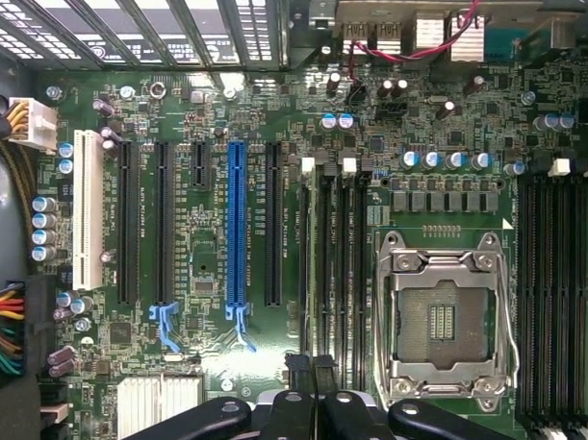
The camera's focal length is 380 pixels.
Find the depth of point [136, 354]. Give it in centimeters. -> 22cm
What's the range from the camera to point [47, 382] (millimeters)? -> 213mm
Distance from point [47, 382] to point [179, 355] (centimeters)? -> 8cm
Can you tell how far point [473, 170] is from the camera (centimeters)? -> 22cm
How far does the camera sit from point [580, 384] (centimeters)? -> 22cm
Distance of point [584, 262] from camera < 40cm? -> yes
